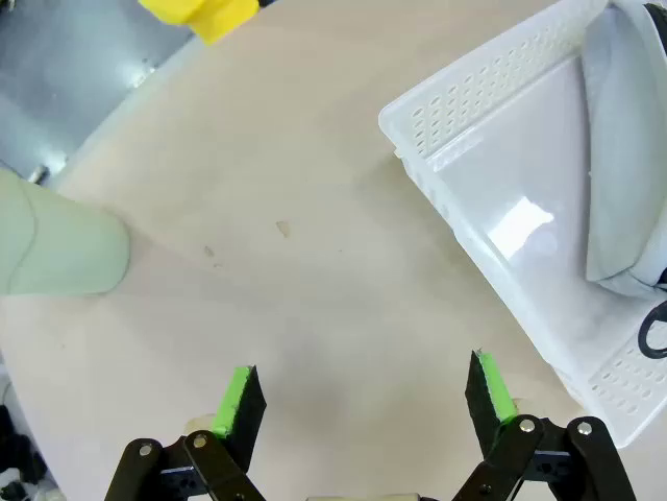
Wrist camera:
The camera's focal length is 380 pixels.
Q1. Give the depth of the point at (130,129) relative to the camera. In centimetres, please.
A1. 30.2 cm.

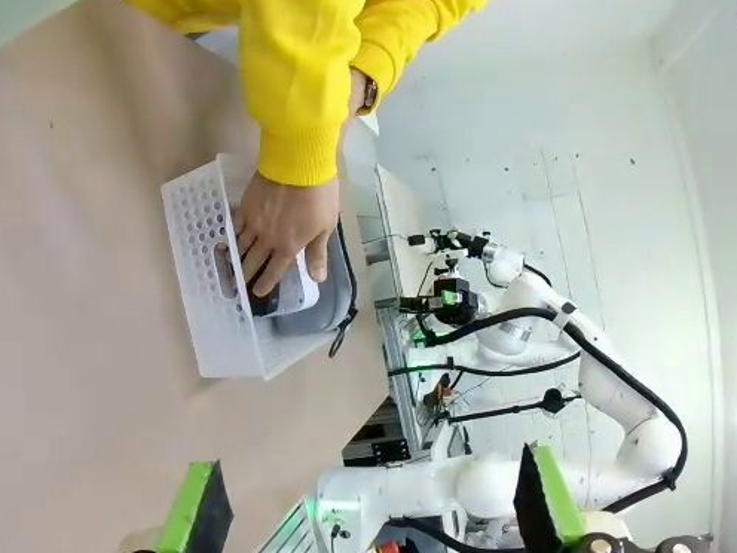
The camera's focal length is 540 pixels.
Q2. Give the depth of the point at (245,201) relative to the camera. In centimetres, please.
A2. 47.5 cm.

